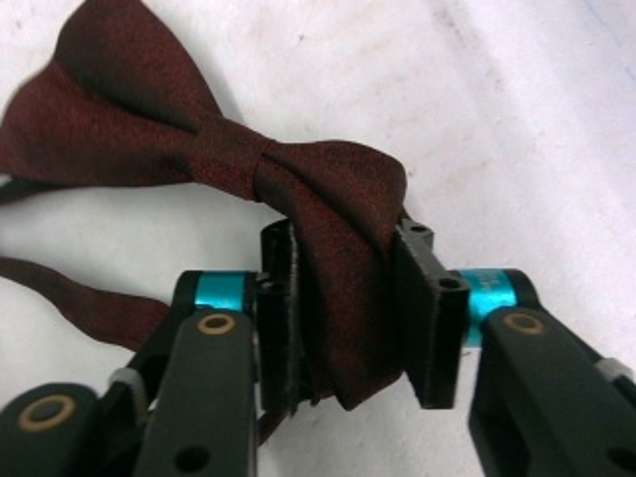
What's the distance from my viewpoint to point x=485, y=124? -> The distance from the camera to point x=485, y=124 is 12.2 centimeters.
How far is point x=368, y=64 away from point x=279, y=233? -> The segment joining point x=368, y=64 and point x=279, y=233 has a length of 6.4 centimeters.
Determine the distance from point x=629, y=130 to point x=485, y=124. -> As the crow flies, point x=629, y=130 to point x=485, y=124 is 3.9 centimeters.
Compare point x=629, y=130 with point x=30, y=140: which one is closer to the camera? -> Of point x=30, y=140 and point x=629, y=130, the one nearer the lens is point x=30, y=140.
